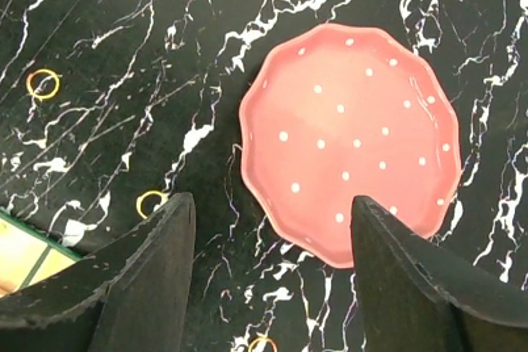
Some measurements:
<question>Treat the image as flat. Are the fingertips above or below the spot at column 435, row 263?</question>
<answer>above</answer>
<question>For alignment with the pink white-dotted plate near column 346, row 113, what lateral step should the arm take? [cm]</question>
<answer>right: 6.0</answer>
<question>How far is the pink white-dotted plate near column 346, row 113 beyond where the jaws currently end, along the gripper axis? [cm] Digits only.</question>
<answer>20.9</answer>
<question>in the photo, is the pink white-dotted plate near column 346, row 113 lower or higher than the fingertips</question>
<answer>higher</answer>
